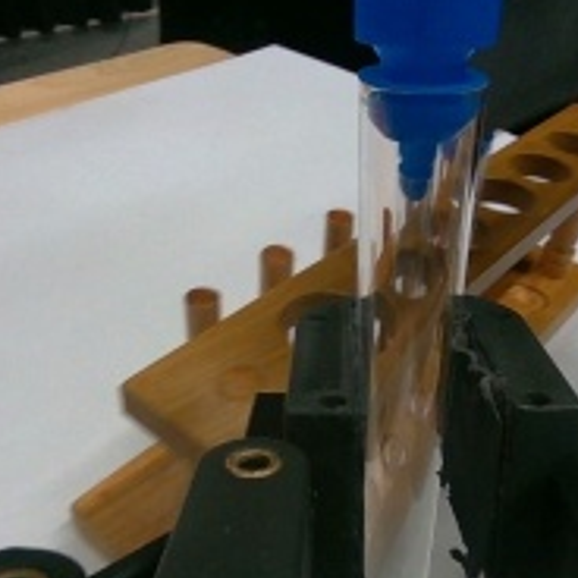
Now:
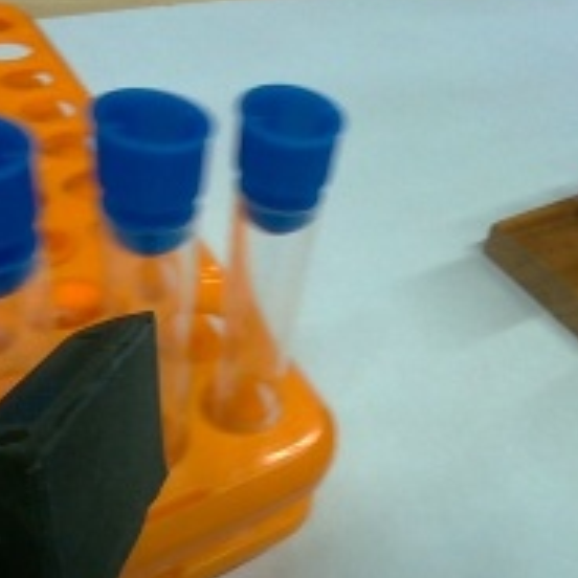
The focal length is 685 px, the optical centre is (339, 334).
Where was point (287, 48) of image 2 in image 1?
out of view
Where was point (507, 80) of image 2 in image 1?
[157, 224]
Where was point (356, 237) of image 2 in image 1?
out of view
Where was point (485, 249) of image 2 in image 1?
[78, 531]
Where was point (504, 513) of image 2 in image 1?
out of view
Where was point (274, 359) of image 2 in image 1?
out of view
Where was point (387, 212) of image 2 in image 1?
out of view
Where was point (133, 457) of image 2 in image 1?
on the gripper
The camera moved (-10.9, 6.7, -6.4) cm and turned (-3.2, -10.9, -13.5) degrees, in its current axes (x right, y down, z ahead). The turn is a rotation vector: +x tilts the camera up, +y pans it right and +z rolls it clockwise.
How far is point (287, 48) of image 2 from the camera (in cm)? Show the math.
Same point in image 1: out of view, so can't triangulate
Depth by eye ≈ 39.3 cm
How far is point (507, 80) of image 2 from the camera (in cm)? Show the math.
Same point in image 1: (157, 224)
Lens distortion: small
Corrected for the turn = (157, 224) rotated by (3.2, 10.9, 13.5) degrees = (323, 164)
Parallax in x = 323 - 507 = -184 px
Pixels from centre = 323 - 339 = -16 px
Depth = (focal length · move right - pixels from centre · move ahead) / parallax = (685 · (-10.9) - (-16) · (-6.4)) / (-184) = (-7466.5 - 102.4) / (-184) = -7568.9 / (-184) = 41.1 cm
